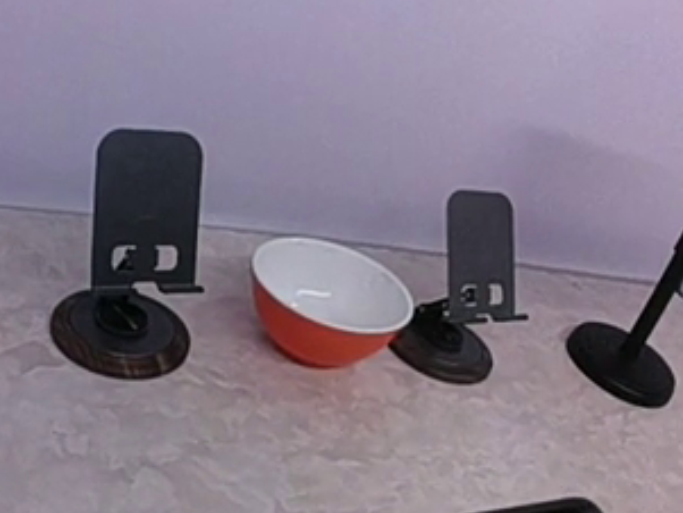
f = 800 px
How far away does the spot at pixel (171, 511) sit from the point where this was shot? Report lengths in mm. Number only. 397
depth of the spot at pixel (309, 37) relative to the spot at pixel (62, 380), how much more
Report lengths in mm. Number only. 207
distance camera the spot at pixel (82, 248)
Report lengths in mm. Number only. 596
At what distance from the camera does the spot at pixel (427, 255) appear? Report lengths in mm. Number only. 802
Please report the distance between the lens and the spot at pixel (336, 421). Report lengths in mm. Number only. 514
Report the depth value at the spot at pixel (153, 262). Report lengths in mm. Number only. 480
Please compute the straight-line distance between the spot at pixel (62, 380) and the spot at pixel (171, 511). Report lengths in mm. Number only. 117
